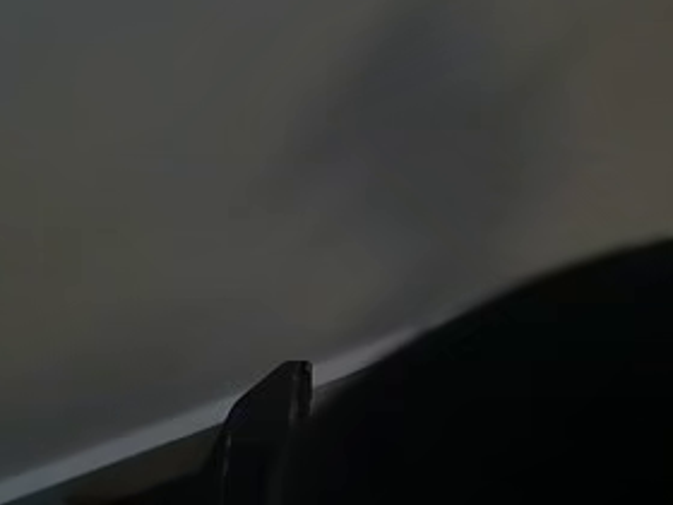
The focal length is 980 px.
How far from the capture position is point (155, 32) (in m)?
0.326

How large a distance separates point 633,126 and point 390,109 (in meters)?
0.156

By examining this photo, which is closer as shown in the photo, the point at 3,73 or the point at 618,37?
the point at 3,73

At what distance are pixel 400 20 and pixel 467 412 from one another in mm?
302

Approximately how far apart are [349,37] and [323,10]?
0.020 m

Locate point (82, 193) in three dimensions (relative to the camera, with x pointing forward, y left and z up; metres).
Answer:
(0.386, 0.099, 0.023)

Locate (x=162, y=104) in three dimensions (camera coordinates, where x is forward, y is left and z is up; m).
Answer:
(0.359, 0.063, 0.054)

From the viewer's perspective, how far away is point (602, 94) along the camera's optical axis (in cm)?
46.2

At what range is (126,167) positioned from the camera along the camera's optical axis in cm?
38.2

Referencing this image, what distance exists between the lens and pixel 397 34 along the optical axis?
14.59 inches

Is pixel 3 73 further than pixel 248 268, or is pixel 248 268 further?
pixel 248 268

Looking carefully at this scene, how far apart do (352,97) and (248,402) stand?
0.993 feet

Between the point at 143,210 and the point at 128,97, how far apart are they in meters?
0.074

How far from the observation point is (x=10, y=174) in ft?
1.189

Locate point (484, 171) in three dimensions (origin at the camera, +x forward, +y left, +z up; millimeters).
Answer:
(484, -73, 40)

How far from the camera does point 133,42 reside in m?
0.326

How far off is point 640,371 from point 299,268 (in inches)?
16.87

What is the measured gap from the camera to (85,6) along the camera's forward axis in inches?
12.03

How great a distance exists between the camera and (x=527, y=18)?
0.392 metres

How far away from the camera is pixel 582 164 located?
0.516 metres
